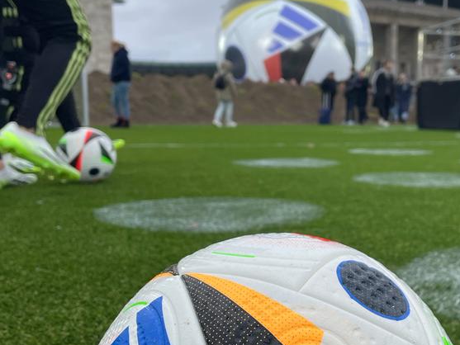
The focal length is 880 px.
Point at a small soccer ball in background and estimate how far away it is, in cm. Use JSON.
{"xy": [89, 153], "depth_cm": 319.6}
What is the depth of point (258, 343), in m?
1.813
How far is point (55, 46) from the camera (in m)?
2.934
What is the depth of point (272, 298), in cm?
183.3
